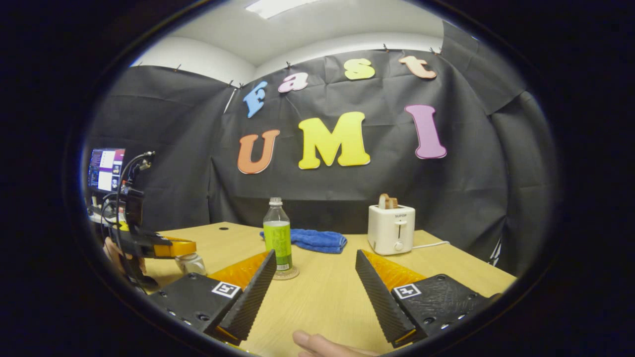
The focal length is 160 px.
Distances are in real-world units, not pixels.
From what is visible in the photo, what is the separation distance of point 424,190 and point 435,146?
0.724 feet

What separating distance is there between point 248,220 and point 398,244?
2.855ft

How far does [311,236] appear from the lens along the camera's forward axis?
0.595 m

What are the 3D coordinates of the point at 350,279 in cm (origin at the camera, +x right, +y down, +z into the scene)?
(7.1, 25.0, 29.5)

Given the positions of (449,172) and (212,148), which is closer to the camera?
(449,172)

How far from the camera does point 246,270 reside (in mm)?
95

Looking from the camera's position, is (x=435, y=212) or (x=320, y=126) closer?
(x=435, y=212)

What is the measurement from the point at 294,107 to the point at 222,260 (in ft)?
3.239

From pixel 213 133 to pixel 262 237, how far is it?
3.969 ft

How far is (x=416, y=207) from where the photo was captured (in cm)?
58.5

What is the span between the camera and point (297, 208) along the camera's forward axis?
79.0 cm

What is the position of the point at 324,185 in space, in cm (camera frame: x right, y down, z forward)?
(2.6, 1.2, 74.6)

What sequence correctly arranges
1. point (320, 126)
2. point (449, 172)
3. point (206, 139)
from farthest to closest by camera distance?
point (206, 139) > point (320, 126) > point (449, 172)

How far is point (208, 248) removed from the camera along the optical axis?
414 mm

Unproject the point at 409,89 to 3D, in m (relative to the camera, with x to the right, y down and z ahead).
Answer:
(0.487, -0.569, 0.613)

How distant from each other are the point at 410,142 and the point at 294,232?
65.1 cm

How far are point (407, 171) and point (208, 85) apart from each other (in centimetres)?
198.7

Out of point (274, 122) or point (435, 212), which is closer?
point (435, 212)

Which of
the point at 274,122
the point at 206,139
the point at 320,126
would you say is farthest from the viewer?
the point at 206,139

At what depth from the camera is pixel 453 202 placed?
497 millimetres

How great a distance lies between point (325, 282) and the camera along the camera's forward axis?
0.945 feet

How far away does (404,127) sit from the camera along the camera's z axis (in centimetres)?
60.8

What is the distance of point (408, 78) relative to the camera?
618mm
